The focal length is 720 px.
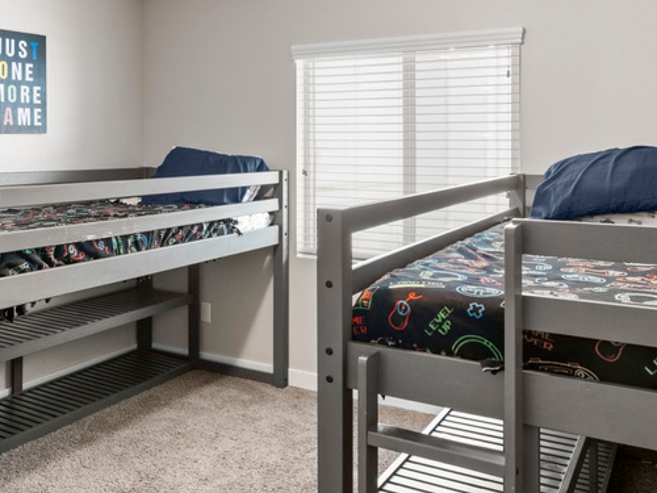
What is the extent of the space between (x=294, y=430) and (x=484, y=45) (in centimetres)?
196

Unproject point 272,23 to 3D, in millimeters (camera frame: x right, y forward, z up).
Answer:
(-308, 3786, 1222)

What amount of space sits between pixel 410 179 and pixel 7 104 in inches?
80.0

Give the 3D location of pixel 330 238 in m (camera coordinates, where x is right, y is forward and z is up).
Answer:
(0.00, 1.56, 0.02)

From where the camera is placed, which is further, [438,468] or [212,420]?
[212,420]

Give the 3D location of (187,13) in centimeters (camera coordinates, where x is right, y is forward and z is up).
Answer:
(-83, 400, 136)

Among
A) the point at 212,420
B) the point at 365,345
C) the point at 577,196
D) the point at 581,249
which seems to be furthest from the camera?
the point at 212,420

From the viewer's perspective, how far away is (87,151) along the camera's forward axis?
12.6 feet

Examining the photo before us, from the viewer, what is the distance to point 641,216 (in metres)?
2.69

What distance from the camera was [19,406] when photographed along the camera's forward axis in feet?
10.9

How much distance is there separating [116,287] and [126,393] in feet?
2.59

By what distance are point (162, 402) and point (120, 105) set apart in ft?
5.55

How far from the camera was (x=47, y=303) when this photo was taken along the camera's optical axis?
12.4ft

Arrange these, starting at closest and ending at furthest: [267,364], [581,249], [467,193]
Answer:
[581,249] → [467,193] → [267,364]

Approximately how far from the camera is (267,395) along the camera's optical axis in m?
3.79

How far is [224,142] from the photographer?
157 inches

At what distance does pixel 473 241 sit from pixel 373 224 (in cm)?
78

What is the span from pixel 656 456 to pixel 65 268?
2504 millimetres

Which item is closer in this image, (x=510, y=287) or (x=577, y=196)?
(x=510, y=287)

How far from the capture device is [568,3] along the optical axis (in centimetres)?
316

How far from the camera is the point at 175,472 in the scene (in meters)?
2.88

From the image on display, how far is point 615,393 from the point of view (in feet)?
4.65

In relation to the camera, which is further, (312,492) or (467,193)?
(312,492)
